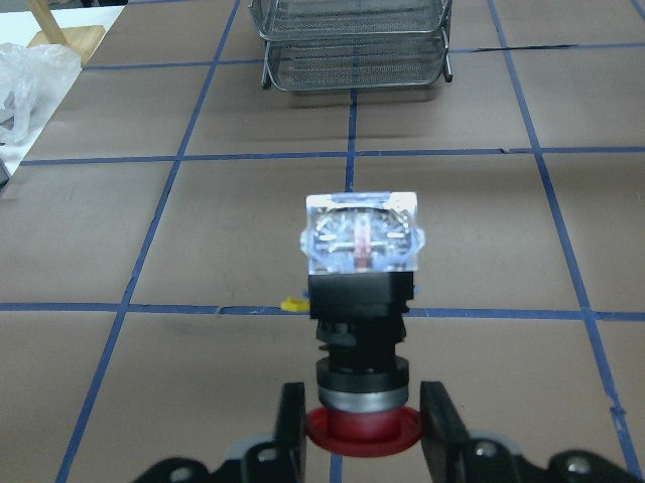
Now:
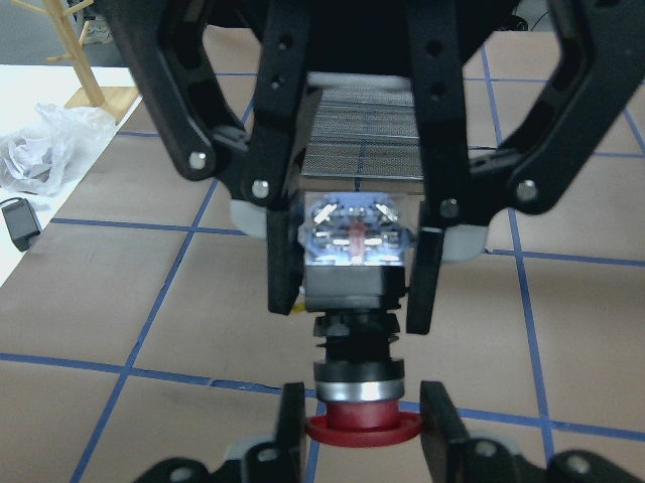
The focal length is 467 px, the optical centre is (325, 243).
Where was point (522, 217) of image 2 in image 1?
[536, 114]
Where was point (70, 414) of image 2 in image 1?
[66, 357]
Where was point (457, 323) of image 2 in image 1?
[480, 225]
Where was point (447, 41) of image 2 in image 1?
moved
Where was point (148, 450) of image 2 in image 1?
[158, 385]
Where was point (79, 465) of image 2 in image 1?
[82, 408]
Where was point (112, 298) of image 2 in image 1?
[98, 235]
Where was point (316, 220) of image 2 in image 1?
moved
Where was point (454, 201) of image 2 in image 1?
moved
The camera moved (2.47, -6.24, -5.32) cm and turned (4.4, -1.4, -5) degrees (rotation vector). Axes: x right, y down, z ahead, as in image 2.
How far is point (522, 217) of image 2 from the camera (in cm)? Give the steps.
Match in image 1: (536, 114)
Lens distortion: small
Without the rotation = (536, 114) rotated by (-4.4, 1.4, 5) degrees = (555, 170)
Shift in y = 170 - 217 = -47 px
Pixels from centre = 170 - 243 = -73 px
Depth = (focal length × move down - pixels from centre × move ahead) / shift = (467 × (-6.24) - (-73) × (-5.32)) / (-47) = (-2914.08 - 388.36) / (-47) = -3302.44 / (-47) = 70.3 cm
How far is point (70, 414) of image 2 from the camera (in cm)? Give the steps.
Match in image 1: (66, 357)
Lens distortion: small
Without the rotation = (66, 357) rotated by (-4.4, 1.4, 5) degrees = (65, 371)
Shift in y = 371 - 414 = -43 px
Pixels from centre = 371 - 243 = 128 px
Depth = (focal length × move down - pixels from centre × move ahead) / shift = (467 × (-6.24) - 128 × (-5.32)) / (-43) = (-2914.08 - (-680.96)) / (-43) = -2233.12 / (-43) = 51.9 cm
